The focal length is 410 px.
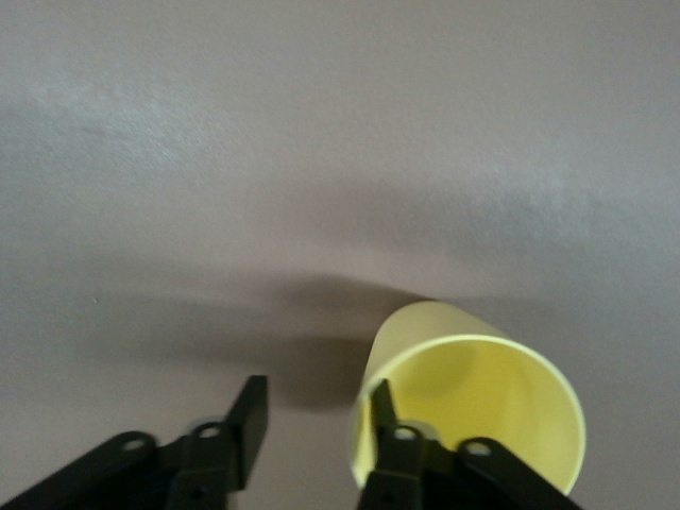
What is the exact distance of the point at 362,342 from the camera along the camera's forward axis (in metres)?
0.209

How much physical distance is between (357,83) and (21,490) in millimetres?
265

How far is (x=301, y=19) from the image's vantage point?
17.9 cm

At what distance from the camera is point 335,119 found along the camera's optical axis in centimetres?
18.8

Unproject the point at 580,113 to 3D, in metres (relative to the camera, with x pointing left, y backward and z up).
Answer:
(-0.114, -0.196, 0.070)

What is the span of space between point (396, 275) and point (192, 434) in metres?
0.119

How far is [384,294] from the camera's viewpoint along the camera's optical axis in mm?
205

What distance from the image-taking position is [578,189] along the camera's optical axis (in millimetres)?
202

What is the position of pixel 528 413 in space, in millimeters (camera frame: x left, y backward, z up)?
(-75, -165, -62)

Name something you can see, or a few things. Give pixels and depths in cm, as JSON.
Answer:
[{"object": "cup", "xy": [472, 393], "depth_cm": 19.6}]

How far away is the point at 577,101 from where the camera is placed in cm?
19.4

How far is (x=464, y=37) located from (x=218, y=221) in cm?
14.1

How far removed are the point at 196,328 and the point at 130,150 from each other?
0.088 m

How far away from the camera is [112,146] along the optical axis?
18.3cm

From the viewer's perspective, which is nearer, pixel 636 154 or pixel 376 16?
pixel 376 16

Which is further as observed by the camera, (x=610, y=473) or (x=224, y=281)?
(x=610, y=473)

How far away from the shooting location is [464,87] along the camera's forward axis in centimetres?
19.0

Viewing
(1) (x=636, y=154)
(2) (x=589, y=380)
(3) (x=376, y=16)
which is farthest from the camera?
(2) (x=589, y=380)
